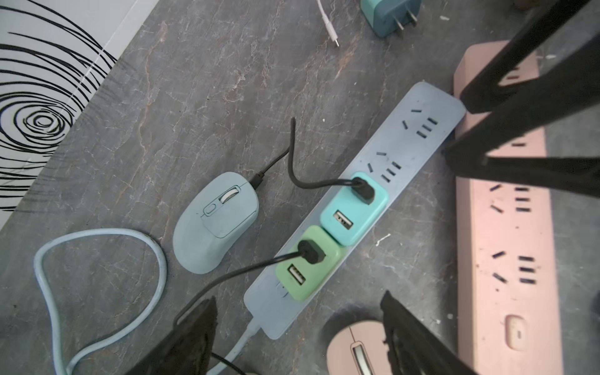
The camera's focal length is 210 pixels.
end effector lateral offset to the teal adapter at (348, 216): Right by 0.030 m.
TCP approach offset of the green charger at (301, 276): 0.029 m.
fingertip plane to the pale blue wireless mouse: 0.105 m.
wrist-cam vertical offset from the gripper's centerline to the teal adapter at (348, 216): Up by 0.018 m.
